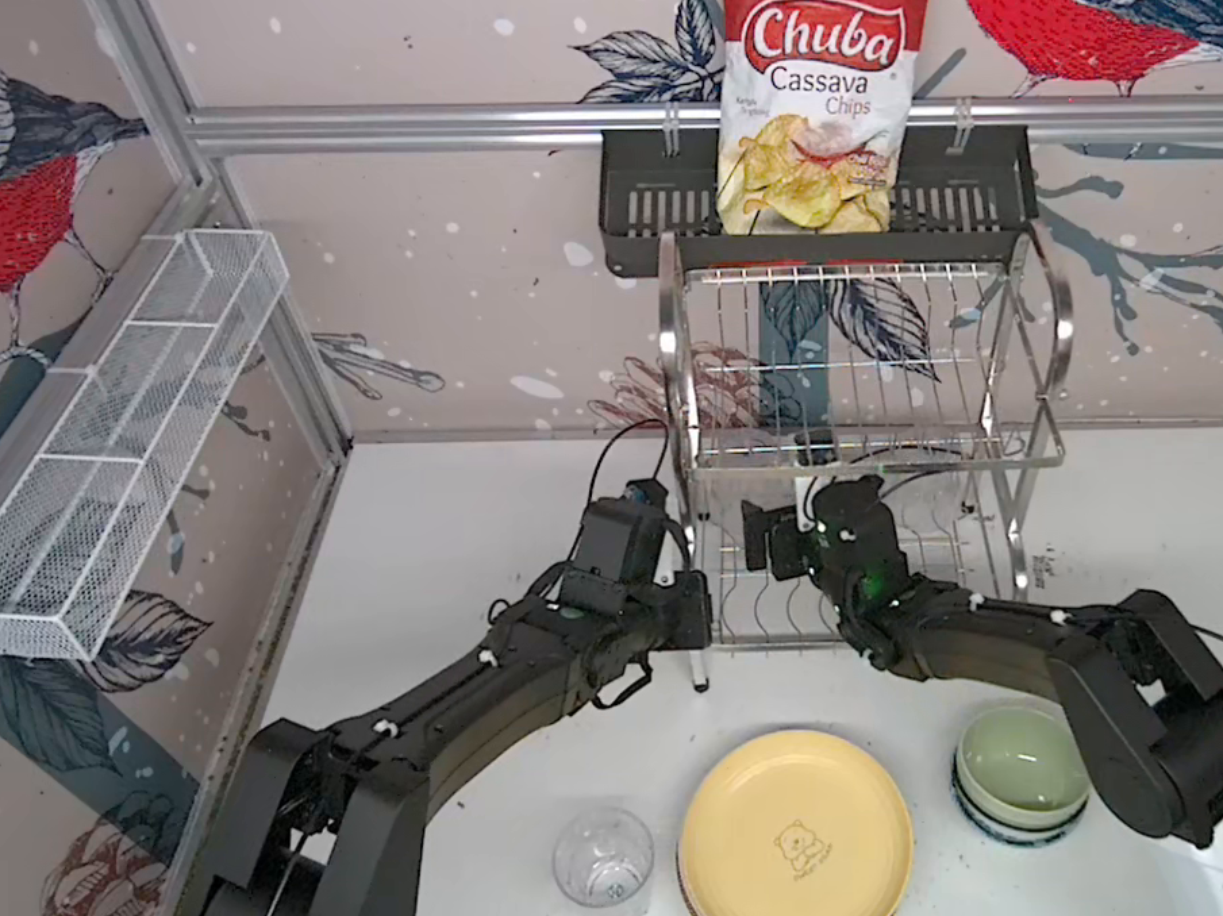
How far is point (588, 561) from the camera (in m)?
0.722
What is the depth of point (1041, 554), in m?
1.115
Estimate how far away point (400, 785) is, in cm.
47.2
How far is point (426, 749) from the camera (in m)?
0.509
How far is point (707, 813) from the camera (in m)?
0.880
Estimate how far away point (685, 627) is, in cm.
83.3
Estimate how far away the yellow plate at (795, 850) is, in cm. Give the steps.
Endpoints: (675, 850), (915, 850)
Physical span ≈ 20.8 cm
Apparent span = 915 − 675 = 240 px
Focal length ≈ 980 px
Depth = focal length × physical span ÷ apparent span = 980 × 20.8 ÷ 240 = 84.9 cm
